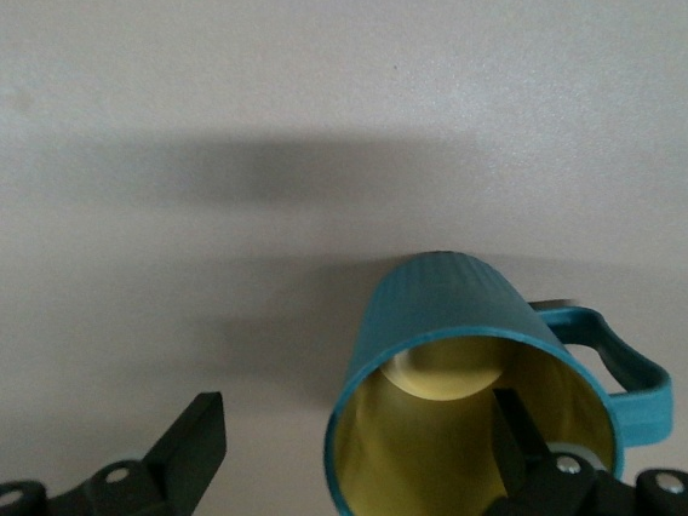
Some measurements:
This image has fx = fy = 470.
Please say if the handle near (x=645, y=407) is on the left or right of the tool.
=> right
